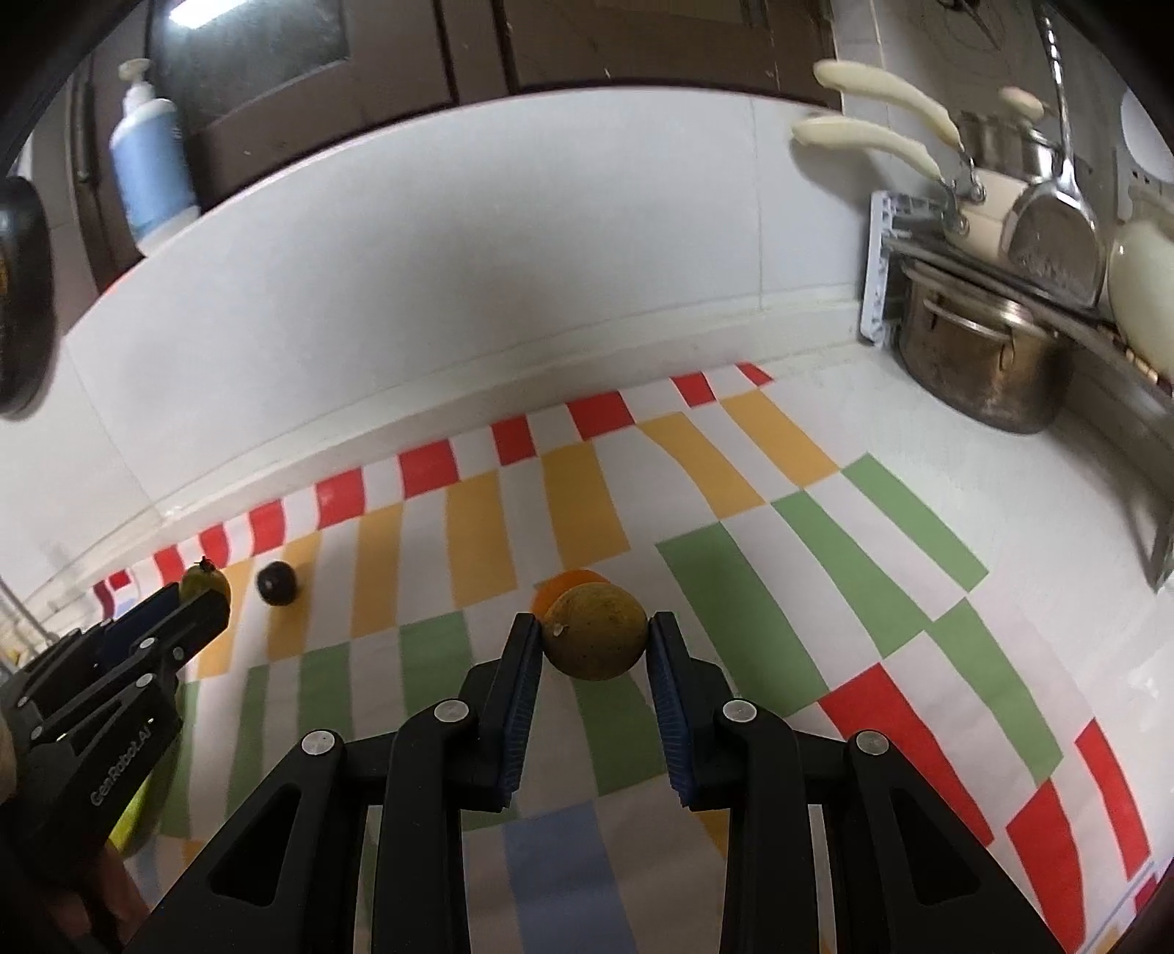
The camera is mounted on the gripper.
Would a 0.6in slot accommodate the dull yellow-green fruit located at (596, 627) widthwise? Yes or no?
no
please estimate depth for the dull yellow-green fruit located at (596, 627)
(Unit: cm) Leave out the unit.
11.0
